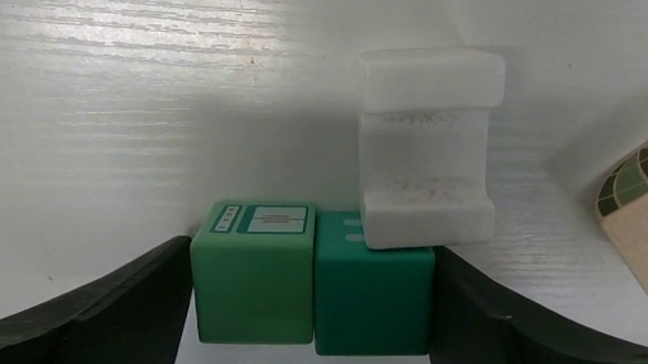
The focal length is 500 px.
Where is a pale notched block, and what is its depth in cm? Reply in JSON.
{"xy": [406, 79], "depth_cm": 10.8}
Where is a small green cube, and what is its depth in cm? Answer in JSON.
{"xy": [253, 247], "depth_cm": 12.0}
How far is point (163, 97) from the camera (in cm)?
13.7
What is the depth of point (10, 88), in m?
0.14
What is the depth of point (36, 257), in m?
0.15
